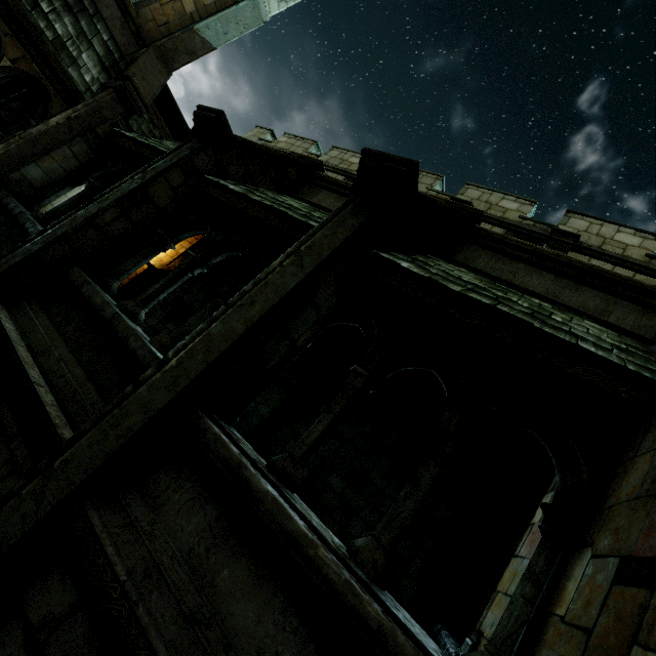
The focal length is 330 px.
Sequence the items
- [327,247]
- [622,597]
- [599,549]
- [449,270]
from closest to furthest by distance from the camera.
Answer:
[622,597] → [599,549] → [327,247] → [449,270]

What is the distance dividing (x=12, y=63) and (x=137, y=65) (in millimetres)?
2250

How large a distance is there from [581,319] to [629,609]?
10.5ft

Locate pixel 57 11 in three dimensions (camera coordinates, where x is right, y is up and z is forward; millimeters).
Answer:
(-5047, 5909, 6129)

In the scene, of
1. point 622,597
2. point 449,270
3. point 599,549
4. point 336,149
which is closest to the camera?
point 622,597

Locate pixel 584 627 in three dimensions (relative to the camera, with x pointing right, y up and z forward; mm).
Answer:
(1289, -1505, 1646)

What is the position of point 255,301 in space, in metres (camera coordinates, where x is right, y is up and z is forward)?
(-0.69, 0.25, 3.13)

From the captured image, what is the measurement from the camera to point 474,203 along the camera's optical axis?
33.3 ft

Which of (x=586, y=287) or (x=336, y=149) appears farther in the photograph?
(x=336, y=149)

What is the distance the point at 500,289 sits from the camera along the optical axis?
13.1 ft

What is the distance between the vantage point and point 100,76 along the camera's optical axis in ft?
23.1

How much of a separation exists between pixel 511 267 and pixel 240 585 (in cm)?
499

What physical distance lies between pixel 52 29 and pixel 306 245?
7.16 meters

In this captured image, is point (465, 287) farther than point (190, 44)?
No

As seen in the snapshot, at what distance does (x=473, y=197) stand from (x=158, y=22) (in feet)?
31.6

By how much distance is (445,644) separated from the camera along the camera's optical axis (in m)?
3.54

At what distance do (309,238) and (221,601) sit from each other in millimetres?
3058

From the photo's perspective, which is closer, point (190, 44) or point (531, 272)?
point (531, 272)

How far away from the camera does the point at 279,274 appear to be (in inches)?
129

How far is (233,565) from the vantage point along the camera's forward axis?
216cm

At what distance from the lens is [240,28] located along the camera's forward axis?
30.1 feet

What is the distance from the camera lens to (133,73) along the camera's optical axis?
7102 millimetres

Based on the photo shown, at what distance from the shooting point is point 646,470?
78.7 inches
